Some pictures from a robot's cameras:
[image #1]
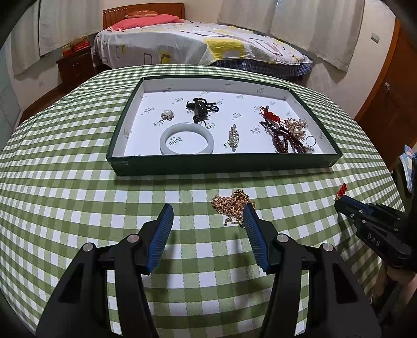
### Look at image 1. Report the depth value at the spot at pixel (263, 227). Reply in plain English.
The z-distance from the camera to the spot at pixel (263, 227) is 8.9 cm.

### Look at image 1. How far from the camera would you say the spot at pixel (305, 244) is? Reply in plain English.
The distance between the lens and the spot at pixel (305, 244) is 14.2 cm.

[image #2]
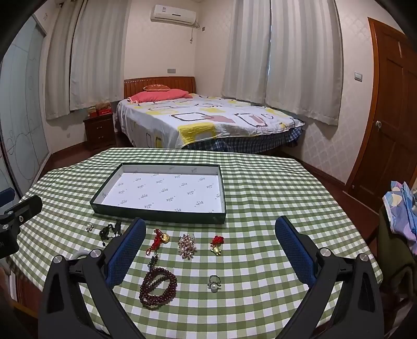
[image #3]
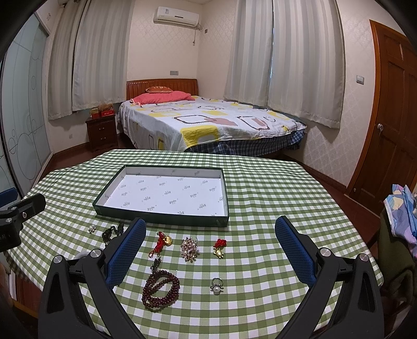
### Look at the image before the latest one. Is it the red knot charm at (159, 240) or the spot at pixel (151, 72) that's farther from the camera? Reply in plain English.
Out of the red knot charm at (159, 240) and the spot at pixel (151, 72), the one further from the camera is the spot at pixel (151, 72).

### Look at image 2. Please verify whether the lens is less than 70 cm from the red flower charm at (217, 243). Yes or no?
Yes.

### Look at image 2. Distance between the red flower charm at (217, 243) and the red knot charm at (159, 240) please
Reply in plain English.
Between the red flower charm at (217, 243) and the red knot charm at (159, 240), the distance is 11.2 cm.

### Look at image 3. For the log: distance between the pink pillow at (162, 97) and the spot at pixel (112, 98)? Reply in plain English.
Measured point to point, the pink pillow at (162, 97) and the spot at pixel (112, 98) are 81.8 cm apart.

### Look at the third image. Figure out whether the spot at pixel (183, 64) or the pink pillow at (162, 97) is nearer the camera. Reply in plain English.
Weighing the pink pillow at (162, 97) against the spot at pixel (183, 64) for camera distance, the nearer is the pink pillow at (162, 97).

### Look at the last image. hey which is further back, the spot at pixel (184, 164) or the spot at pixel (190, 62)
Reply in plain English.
Between the spot at pixel (184, 164) and the spot at pixel (190, 62), the one lying at greater depth is the spot at pixel (190, 62).

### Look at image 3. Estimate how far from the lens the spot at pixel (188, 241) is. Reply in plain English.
From where the picture was taken, the spot at pixel (188, 241) is about 28.2 cm away.

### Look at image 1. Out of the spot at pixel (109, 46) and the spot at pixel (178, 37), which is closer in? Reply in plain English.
From the camera's viewpoint, the closer of the spot at pixel (109, 46) and the spot at pixel (178, 37) is the spot at pixel (178, 37).

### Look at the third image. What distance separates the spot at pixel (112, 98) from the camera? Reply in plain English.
In camera coordinates, the spot at pixel (112, 98) has a depth of 189.4 cm.

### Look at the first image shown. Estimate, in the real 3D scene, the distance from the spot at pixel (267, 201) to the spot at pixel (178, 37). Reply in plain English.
The straight-line distance between the spot at pixel (267, 201) and the spot at pixel (178, 37) is 66.0 cm.

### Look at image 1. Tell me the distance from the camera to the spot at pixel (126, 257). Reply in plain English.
The depth of the spot at pixel (126, 257) is 6.0 cm.

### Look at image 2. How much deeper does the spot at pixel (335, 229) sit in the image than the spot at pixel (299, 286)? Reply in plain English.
How much farther the spot at pixel (335, 229) is than the spot at pixel (299, 286) from the camera: 10.7 cm.

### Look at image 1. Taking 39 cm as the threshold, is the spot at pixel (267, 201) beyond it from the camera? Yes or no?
No.

